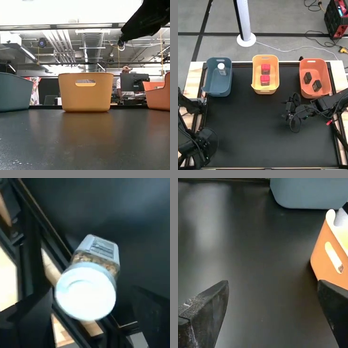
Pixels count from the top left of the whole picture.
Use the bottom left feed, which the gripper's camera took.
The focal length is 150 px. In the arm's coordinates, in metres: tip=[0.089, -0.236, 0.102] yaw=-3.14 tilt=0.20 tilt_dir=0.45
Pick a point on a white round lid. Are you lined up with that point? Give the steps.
White round lid: pixel (86, 295)
Where the gripper would land: (92, 291)
Gap right in the image ≈ -0.004 m
Gap up in the image ≈ -0.004 m
Image right, in the arm's axes = (cos(yaw), sin(yaw)) = (cos(-3.14), sin(-3.14)) = (-1.000, -0.002)
Image up, in the arm's axes = (-sin(yaw), cos(yaw)) = (0.002, -1.000)
Move = gap right × image right + gap up × image up = -0.004 × (-1.000, -0.002) + (-0.004) × (0.002, -1.000) = (0.004, 0.004) m
Target = tip + move = (0.089, -0.236) + (0.004, 0.004) = (0.093, -0.232) m
Distance to move = √(0.004² + 0.004²) = 0.006 m
Lined up (within 0.02 m)? 0.006 < 0.02, so yes
